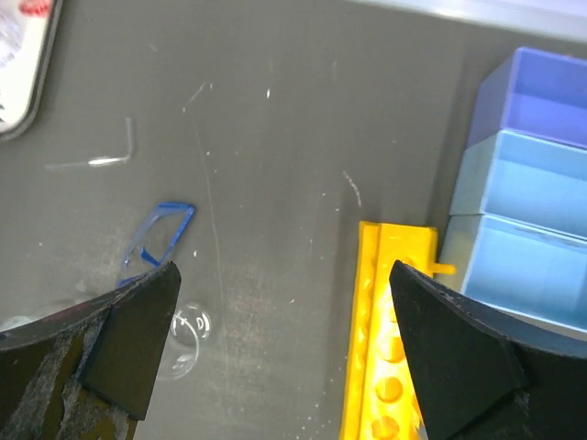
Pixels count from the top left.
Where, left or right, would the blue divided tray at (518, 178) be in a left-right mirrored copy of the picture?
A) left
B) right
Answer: A)
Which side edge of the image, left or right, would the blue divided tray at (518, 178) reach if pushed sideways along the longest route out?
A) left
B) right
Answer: A)
